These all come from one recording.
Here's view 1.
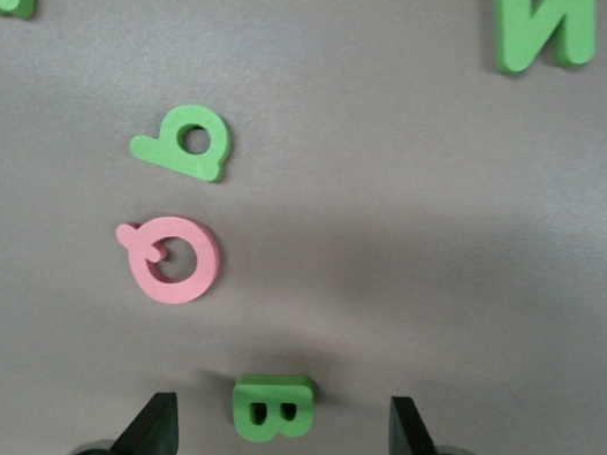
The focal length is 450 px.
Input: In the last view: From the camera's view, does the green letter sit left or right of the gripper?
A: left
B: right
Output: B: right
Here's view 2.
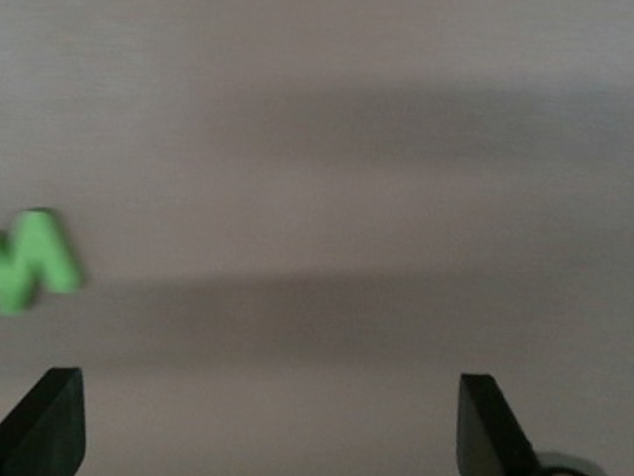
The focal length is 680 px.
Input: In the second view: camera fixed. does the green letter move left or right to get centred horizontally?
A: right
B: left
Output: A: right
